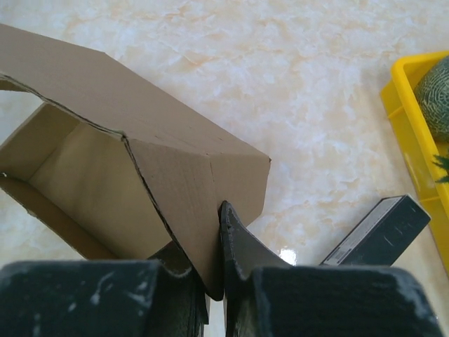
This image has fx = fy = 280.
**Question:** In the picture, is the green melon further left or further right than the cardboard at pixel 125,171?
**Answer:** right

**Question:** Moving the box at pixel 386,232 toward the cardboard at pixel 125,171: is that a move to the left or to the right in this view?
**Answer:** left

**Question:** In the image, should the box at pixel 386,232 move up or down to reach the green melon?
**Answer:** up

